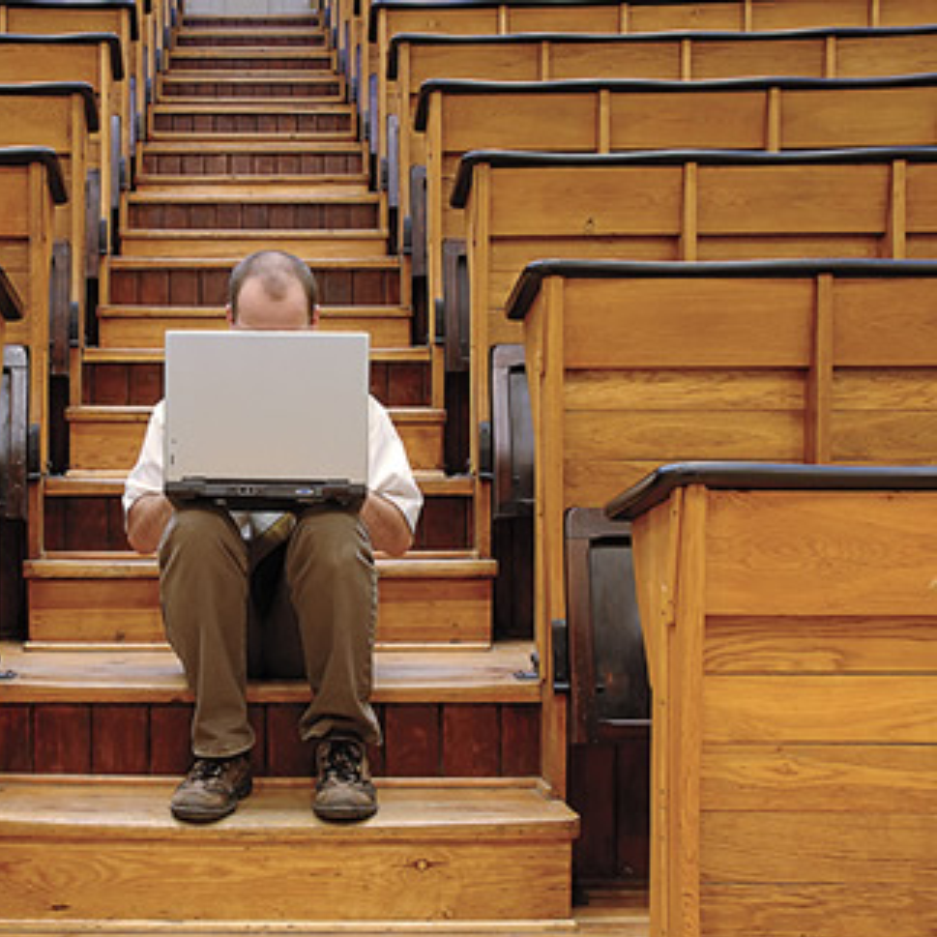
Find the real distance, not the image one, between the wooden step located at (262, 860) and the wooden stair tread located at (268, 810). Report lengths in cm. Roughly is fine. Approximately 11 cm
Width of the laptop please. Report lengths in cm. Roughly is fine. Approximately 32 cm
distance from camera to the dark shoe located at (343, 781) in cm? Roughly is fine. Approximately 318 cm
